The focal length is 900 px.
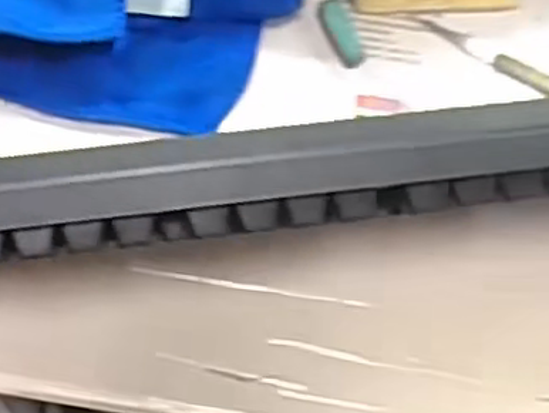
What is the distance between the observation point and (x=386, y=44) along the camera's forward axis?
0.52 meters

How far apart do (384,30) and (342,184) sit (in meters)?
0.20

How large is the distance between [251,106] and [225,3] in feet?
0.20

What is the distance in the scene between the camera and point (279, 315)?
45.2 cm

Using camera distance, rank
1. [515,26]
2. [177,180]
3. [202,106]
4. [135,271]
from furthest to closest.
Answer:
[515,26] > [202,106] > [135,271] > [177,180]

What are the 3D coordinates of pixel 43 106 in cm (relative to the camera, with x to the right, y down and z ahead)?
(-12.7, -5.5, 48.1)

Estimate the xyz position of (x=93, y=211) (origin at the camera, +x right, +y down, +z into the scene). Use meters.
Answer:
(-0.068, 0.002, 0.334)

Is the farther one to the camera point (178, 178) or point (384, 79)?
point (384, 79)

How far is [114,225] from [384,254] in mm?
180

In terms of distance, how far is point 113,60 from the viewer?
18.41 inches

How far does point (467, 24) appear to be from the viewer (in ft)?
1.74

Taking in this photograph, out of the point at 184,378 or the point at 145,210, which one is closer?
the point at 145,210

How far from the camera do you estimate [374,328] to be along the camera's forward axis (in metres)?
0.46

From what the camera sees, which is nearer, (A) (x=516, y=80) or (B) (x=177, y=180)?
(B) (x=177, y=180)

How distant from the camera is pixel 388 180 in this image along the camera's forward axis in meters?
0.35

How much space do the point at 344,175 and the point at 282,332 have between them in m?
0.13

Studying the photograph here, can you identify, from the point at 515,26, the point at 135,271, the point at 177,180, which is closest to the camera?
the point at 177,180

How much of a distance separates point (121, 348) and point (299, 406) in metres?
0.09

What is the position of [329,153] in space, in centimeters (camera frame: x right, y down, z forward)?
(2.0, -2.0, 33.6)

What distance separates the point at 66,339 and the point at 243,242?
101mm

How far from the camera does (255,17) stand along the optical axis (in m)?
0.50

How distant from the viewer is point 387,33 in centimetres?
52.0

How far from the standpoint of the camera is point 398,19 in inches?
20.62
